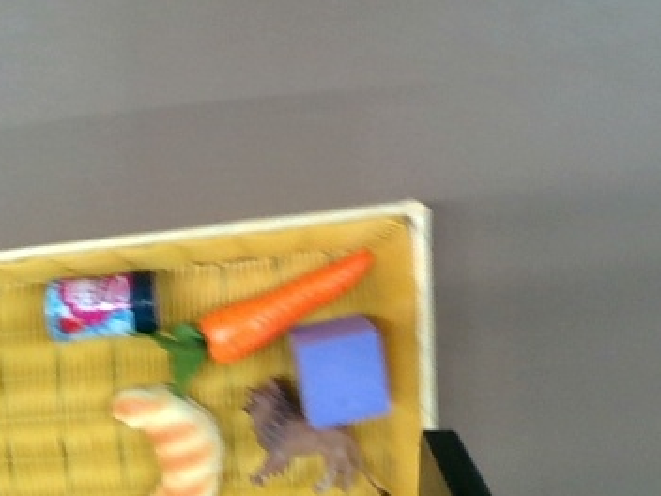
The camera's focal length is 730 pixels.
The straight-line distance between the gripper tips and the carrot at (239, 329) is 14.9 inches.
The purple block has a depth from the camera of 20.5 inches.
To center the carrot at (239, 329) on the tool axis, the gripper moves 0.1 inches left and 3.7 inches down.
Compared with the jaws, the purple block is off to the right.
